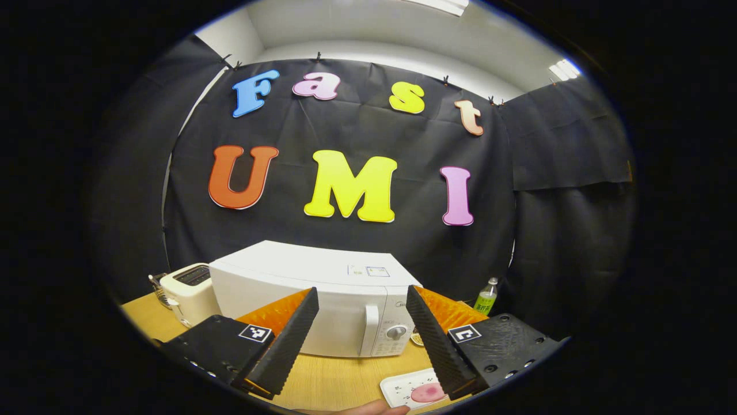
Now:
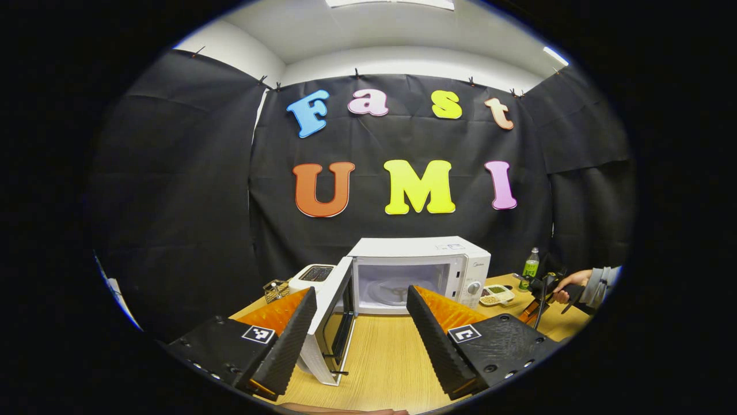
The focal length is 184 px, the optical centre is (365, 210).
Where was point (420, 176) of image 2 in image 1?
[355, 173]
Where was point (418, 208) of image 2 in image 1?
[346, 212]
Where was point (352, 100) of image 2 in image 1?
[300, 81]
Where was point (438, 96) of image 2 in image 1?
[400, 87]
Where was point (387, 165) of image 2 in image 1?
[317, 155]
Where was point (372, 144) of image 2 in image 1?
[306, 130]
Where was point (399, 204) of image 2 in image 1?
[323, 204]
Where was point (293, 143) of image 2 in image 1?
[225, 123]
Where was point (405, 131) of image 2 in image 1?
[349, 119]
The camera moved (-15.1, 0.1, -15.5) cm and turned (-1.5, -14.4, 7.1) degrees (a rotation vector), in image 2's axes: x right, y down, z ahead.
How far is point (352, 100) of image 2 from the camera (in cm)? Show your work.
In image 1: (300, 81)
Lens distortion: too large to triangulate
Estimated depth ≈ 84.1 cm
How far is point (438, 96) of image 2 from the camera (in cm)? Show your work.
In image 1: (400, 87)
Lens distortion: too large to triangulate
Estimated depth ≈ 81.0 cm
